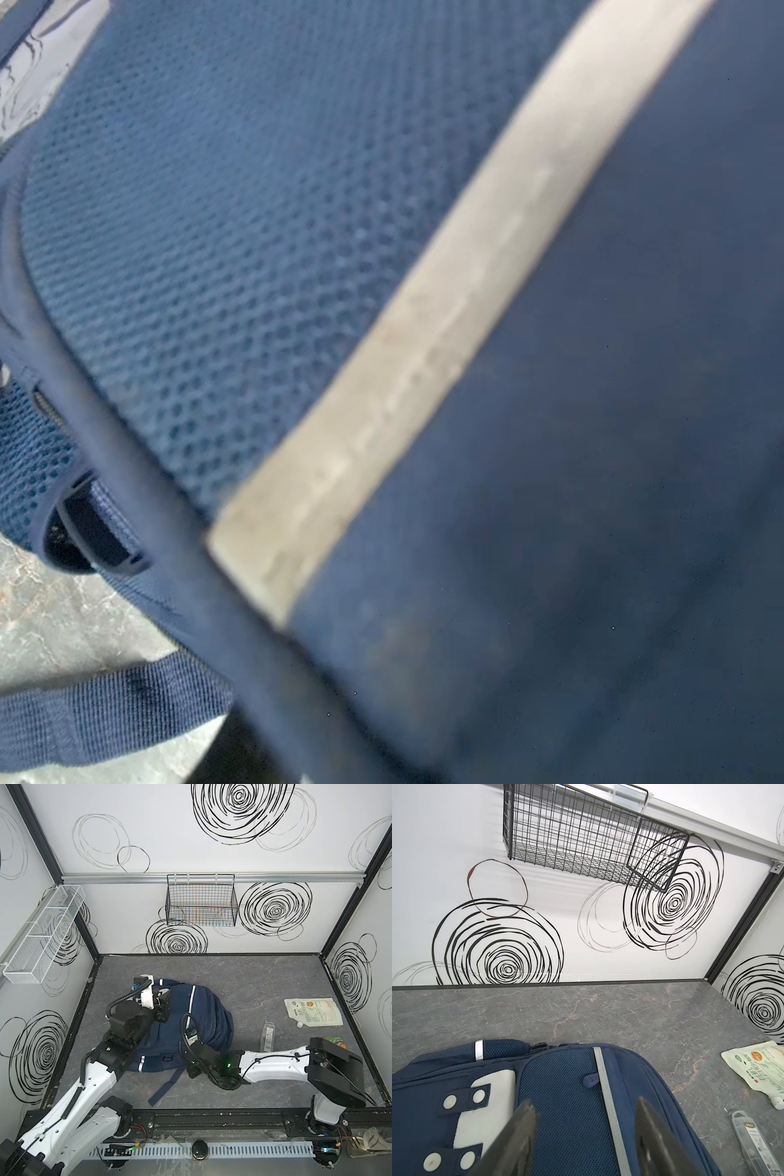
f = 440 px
**Question:** The strap at (80, 713), relative to the gripper: left side or right side? Use a full sentence.
**Answer:** Relative to the end effector, the strap at (80, 713) falls on the left.

**Question:** Report the distance the strap at (80, 713) lies ahead of the fingertips along the gripper's heading. In centimetres, please. Use a full sentence.
**Answer:** Along the gripper's pointing direction, the strap at (80, 713) lies ahead of the fingertips by 3 centimeters.

